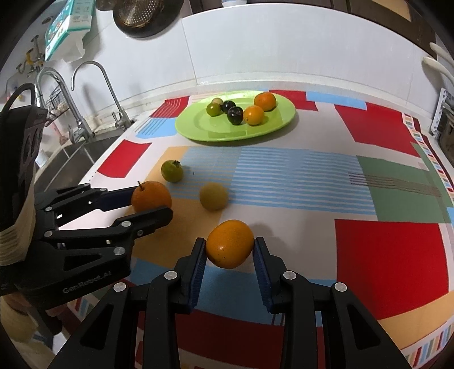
- I'd like to know which is nearer the camera: the yellow fruit near [229, 245] or the smooth orange near [150, 195].
[1] the smooth orange [2] the yellow fruit
- [2]
- How wide is the yellow fruit near [229, 245] from the gripper's point of view?
[1] 0.099 m [2] 0.029 m [3] 0.065 m [4] 0.043 m
- [2]
- Camera-to-green plate range?
[1] 0.164 m [2] 0.898 m [3] 0.289 m [4] 0.509 m
- [3]
